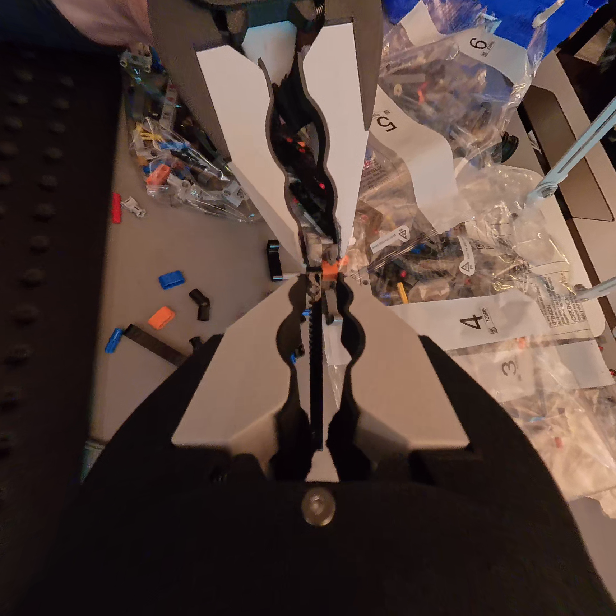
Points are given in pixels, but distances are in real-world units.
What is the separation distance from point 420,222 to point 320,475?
0.690 feet

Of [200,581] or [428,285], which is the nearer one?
[200,581]

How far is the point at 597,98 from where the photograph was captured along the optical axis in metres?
1.523

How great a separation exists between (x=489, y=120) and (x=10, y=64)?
0.436m

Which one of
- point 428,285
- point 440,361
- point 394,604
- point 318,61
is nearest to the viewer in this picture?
point 394,604

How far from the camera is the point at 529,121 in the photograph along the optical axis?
418mm

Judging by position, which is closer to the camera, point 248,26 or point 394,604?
point 394,604

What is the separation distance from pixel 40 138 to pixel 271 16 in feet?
0.580

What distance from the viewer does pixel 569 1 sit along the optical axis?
36.2cm

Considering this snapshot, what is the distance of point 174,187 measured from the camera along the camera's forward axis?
0.744ft

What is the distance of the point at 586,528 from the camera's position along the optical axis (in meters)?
0.233

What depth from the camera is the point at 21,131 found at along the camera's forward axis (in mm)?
196

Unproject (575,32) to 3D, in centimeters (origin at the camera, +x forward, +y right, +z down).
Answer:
(163.8, 160.7, -165.3)

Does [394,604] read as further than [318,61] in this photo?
No

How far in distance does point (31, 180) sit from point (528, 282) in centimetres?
36.7

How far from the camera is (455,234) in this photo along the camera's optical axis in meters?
0.243

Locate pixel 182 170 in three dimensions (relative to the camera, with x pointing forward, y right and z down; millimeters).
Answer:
(230, -97, -107)

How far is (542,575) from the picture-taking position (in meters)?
0.041

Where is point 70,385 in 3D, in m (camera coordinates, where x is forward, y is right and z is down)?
(0.166, -0.129, 0.042)

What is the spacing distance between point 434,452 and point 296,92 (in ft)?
0.519

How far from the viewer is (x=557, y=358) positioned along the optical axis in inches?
8.61

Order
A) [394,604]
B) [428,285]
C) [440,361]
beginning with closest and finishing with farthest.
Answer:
[394,604], [440,361], [428,285]

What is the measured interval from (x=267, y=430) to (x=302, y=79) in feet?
0.462
